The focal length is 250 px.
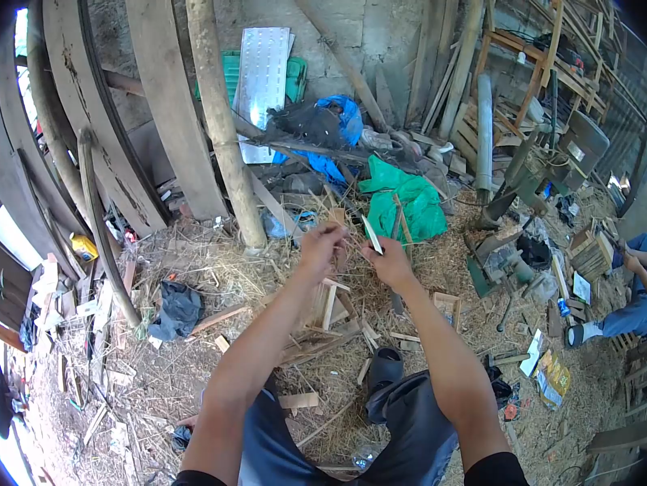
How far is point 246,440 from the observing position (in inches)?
10.79

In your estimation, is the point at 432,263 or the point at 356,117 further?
the point at 356,117

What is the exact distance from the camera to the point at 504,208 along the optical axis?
714mm

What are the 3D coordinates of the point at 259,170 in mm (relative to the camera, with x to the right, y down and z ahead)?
(-294, -331, 1086)

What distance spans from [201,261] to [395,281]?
828 mm

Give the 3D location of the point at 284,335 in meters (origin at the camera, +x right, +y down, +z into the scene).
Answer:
(-0.055, 0.131, 0.336)

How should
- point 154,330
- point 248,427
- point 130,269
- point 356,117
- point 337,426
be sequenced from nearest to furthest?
point 248,427 → point 337,426 → point 154,330 → point 130,269 → point 356,117

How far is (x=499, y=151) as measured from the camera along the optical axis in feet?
4.009

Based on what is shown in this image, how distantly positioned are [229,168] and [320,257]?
497 millimetres

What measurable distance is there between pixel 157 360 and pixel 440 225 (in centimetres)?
119.7

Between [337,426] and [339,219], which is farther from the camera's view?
[339,219]

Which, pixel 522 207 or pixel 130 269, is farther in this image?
pixel 522 207

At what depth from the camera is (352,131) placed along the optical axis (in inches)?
41.87

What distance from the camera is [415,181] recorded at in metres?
0.902

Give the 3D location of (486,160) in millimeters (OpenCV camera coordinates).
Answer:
(792, -405, 972)

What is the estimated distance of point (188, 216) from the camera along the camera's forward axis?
103.9 centimetres

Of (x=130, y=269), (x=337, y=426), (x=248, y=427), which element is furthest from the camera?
(x=130, y=269)

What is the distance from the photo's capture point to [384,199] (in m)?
0.877

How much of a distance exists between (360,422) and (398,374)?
0.660ft

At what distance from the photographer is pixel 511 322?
2.562ft

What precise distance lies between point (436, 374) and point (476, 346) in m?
0.651

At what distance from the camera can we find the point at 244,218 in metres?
0.828

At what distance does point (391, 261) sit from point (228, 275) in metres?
0.664
